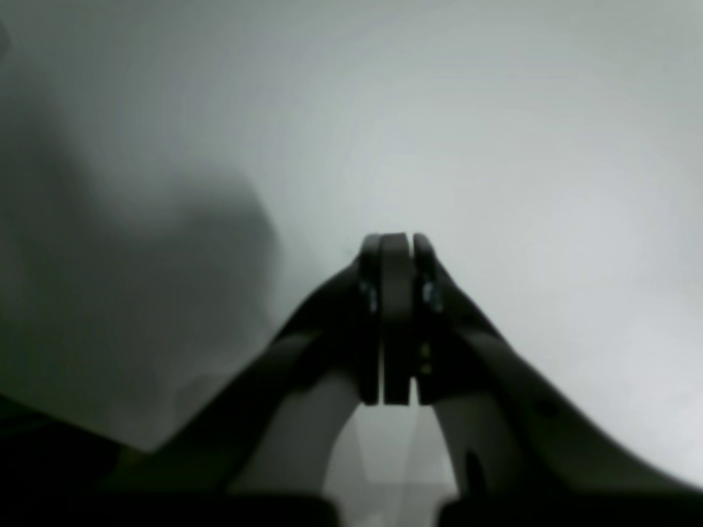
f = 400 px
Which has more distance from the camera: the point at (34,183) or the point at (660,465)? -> The point at (34,183)
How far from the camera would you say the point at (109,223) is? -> 24.2 cm
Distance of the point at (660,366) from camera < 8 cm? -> Nope
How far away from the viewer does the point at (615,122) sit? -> 18.4 cm
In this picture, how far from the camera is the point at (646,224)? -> 17.5 cm
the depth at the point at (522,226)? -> 19.0 cm
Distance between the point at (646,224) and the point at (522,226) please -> 5.7 cm
